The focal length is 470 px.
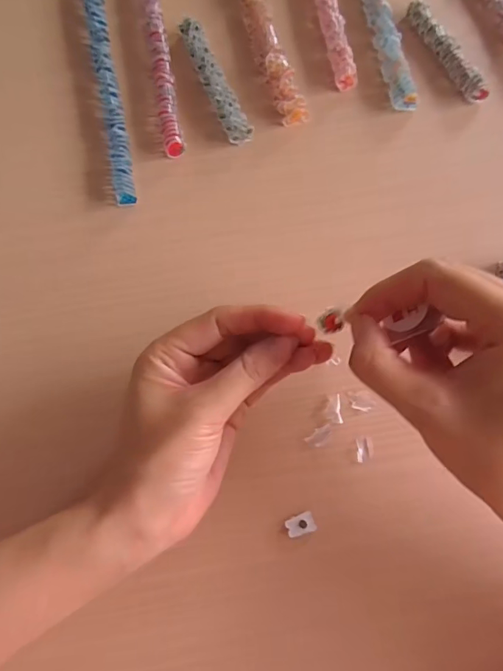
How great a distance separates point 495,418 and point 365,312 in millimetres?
68

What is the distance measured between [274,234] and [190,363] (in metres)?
0.144

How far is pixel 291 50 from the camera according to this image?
354 mm

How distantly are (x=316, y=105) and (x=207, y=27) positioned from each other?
10.7 centimetres

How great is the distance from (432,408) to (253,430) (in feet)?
0.369

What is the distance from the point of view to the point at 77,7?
1.166ft

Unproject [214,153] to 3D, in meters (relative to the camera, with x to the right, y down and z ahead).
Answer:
(-0.026, -0.128, 0.330)

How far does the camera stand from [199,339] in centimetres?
23.2

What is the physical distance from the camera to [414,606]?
244 mm

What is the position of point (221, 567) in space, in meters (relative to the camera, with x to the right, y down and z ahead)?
(-0.016, 0.123, 0.249)

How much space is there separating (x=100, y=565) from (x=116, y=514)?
0.025 metres

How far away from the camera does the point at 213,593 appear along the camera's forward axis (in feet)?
0.800

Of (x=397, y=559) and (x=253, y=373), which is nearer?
(x=253, y=373)

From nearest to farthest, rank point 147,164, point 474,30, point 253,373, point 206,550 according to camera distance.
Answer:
point 253,373
point 206,550
point 147,164
point 474,30

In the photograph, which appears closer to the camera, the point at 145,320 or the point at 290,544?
the point at 290,544

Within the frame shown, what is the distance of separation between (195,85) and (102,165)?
0.091m

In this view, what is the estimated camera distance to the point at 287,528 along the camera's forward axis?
0.261m

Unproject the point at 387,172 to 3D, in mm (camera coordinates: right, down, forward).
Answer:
(98, -118, 339)

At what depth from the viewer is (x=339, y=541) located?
0.850 ft

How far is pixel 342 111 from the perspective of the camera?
34.2 centimetres

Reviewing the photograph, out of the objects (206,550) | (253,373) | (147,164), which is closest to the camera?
(253,373)

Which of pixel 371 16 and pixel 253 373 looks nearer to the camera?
pixel 253 373

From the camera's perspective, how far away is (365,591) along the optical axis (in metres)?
0.249
